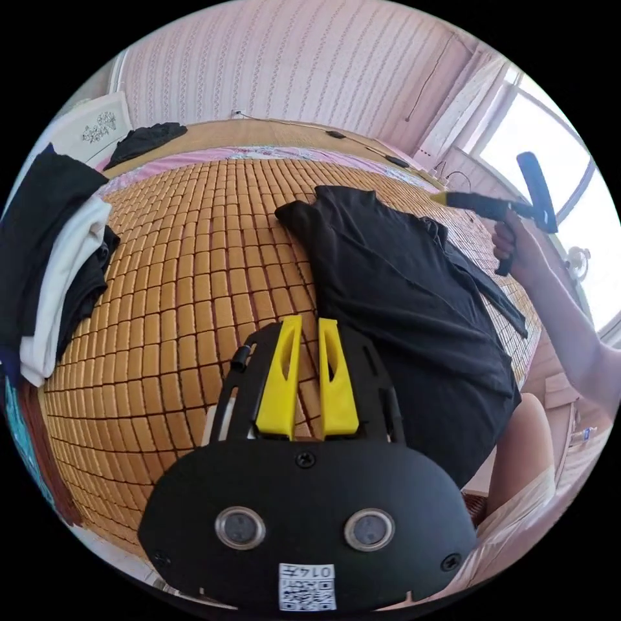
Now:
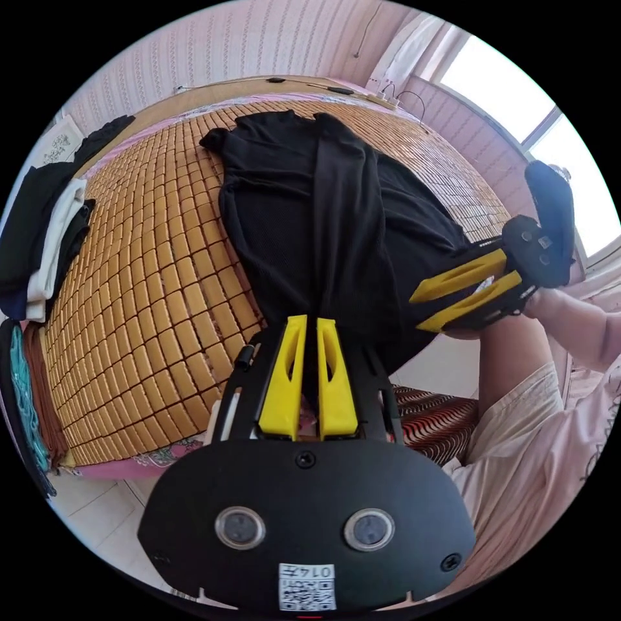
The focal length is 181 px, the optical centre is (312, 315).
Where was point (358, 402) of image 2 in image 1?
on the gripper
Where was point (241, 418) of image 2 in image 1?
on the gripper
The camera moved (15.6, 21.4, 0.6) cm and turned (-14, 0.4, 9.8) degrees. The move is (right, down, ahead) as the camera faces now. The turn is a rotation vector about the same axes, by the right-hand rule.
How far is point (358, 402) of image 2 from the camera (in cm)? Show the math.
In image 1: it moves with the camera, so can't triangulate
Depth by eye ≈ 6.9 cm
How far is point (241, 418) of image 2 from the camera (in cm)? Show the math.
In image 1: it moves with the camera, so can't triangulate
Depth by eye ≈ 6.0 cm
